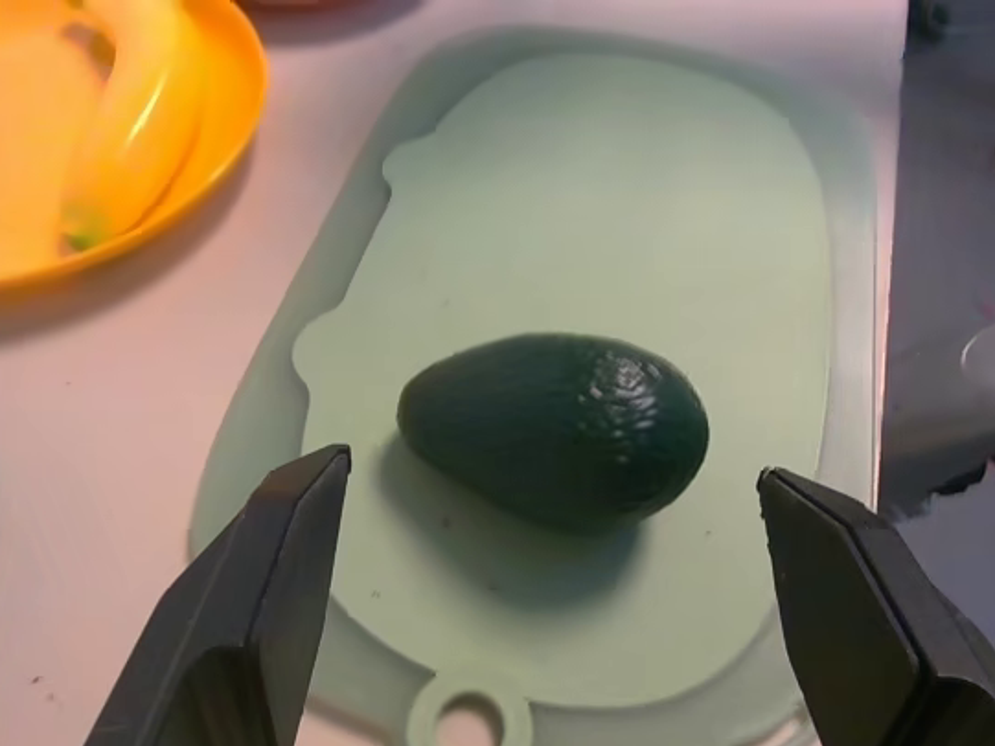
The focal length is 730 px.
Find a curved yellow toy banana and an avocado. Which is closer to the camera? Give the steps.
Curved yellow toy banana: pixel (137, 142), depth ≈ 29.3 cm
Avocado: pixel (578, 432), depth ≈ 18.9 cm
Comparison: 18.9 < 29.3
Answer: avocado
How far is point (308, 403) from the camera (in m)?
0.266
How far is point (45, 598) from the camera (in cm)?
23.3
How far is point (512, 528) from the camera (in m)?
0.241
